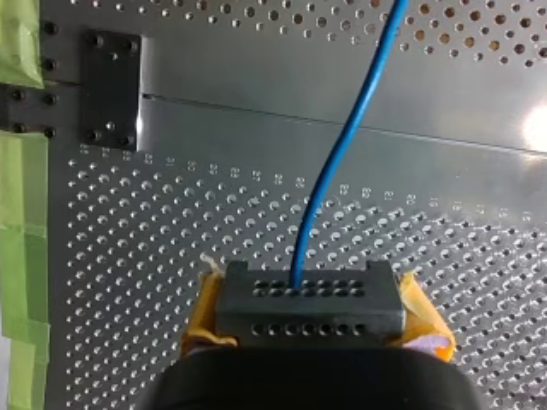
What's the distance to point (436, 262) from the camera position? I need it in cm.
46.2 centimeters
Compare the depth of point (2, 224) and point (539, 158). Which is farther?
point (2, 224)
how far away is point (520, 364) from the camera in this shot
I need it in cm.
47.4 centimeters
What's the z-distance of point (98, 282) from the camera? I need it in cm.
51.5 centimeters
